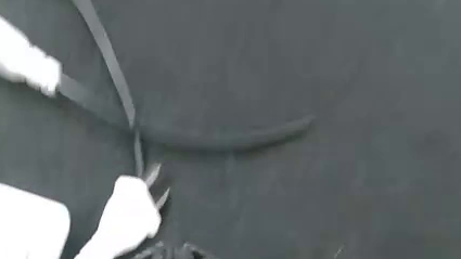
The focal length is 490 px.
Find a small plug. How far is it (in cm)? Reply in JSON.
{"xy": [120, 223], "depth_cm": 19.4}
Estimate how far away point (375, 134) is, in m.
0.256
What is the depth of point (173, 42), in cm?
24.5
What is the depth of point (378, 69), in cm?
27.2
